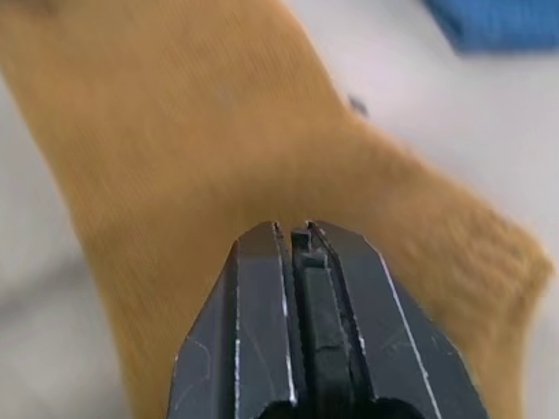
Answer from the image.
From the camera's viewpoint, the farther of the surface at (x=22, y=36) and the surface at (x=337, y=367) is the surface at (x=22, y=36).
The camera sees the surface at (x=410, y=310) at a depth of 7 cm.
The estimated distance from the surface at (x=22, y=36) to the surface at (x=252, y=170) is 7 cm.
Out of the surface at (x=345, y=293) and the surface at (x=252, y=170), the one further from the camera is the surface at (x=252, y=170).
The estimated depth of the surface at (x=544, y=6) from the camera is 18 cm.
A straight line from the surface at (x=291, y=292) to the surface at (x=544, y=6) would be 16 cm long.
